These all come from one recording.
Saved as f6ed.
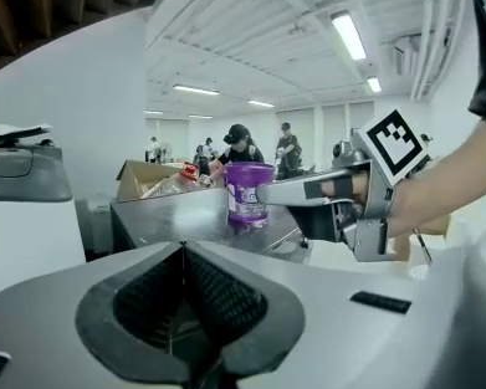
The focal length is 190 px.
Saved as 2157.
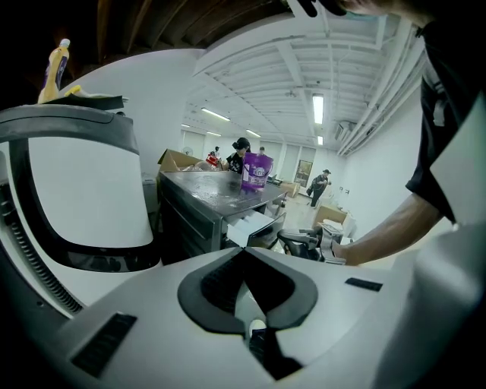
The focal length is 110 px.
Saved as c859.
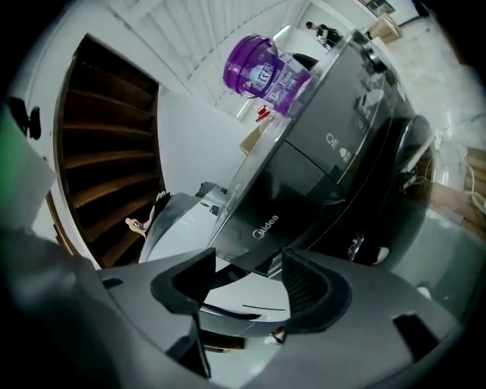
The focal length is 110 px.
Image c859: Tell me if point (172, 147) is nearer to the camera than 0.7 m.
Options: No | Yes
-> No
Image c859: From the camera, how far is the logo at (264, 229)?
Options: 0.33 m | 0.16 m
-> 0.16 m
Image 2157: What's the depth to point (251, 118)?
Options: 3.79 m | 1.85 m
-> 3.79 m
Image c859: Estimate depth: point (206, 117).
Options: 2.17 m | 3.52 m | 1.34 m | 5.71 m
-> 1.34 m
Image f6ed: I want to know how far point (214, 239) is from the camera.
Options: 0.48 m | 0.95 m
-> 0.48 m
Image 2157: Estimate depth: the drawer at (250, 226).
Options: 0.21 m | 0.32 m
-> 0.32 m
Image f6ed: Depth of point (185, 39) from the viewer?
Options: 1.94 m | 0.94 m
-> 1.94 m
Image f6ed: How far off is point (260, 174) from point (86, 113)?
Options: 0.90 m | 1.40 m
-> 1.40 m
